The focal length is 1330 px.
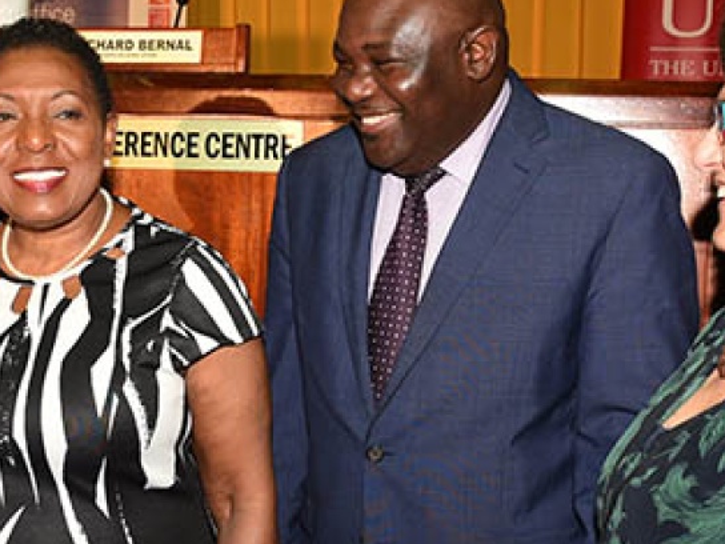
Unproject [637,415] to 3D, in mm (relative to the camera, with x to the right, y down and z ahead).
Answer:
(350, 185, 1750)

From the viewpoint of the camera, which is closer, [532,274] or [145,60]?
[532,274]

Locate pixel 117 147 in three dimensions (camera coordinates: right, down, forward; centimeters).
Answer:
(-50, -26, 272)

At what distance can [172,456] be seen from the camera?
1862mm

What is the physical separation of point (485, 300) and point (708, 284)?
32.4 inches

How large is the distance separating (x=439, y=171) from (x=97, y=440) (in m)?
0.66

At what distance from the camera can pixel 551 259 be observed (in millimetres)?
1942

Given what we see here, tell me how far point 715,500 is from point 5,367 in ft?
3.24

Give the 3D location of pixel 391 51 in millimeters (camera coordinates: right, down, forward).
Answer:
(39, -320, 1989)

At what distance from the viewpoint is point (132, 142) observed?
2717mm

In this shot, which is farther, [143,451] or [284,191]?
[284,191]

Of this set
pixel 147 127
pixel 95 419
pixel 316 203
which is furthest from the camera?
pixel 147 127

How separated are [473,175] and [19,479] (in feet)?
2.62

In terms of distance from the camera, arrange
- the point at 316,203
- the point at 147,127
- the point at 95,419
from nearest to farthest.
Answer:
the point at 95,419 → the point at 316,203 → the point at 147,127

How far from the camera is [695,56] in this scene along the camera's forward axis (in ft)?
18.6

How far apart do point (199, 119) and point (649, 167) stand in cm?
103

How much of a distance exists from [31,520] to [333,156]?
2.51 feet

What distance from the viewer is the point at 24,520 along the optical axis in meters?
1.82

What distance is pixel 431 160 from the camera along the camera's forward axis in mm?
2035

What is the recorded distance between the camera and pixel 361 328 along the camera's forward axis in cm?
201

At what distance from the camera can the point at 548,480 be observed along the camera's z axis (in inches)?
76.9

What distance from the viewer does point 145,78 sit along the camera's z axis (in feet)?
8.87

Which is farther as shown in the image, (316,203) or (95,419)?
(316,203)
